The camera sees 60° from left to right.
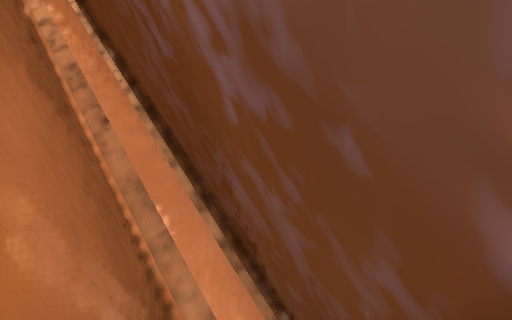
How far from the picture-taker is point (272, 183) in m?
0.24

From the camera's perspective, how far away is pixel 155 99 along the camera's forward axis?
0.67 meters

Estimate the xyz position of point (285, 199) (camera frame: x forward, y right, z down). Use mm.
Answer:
(234, 15, 21)

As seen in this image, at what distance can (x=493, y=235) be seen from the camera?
8.7cm

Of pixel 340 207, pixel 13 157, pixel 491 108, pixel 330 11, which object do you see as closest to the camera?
pixel 491 108

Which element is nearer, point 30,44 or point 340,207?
point 340,207

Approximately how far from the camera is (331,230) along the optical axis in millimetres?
187

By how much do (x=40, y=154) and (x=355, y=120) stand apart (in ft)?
1.34

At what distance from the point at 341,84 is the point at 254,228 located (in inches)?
12.60

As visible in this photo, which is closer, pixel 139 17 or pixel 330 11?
pixel 330 11

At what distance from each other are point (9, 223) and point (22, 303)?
62 millimetres

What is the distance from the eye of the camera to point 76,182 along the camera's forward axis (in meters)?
0.54

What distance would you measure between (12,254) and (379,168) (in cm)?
21.8

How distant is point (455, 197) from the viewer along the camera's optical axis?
0.300 ft

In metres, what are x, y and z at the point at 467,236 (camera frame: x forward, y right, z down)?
(0.095, 0.045, 0.016)

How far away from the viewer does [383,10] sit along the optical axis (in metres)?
0.08

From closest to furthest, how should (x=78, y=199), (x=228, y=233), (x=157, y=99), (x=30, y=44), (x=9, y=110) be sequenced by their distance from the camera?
(x=9, y=110)
(x=78, y=199)
(x=157, y=99)
(x=228, y=233)
(x=30, y=44)

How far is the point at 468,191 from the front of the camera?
0.283 ft

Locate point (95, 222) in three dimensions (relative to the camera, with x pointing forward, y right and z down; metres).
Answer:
(0.515, -0.185, 0.072)

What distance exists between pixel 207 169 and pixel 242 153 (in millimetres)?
254

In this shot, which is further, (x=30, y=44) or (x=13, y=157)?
(x=30, y=44)

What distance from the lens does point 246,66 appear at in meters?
0.17

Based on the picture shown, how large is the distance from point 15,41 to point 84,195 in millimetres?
341
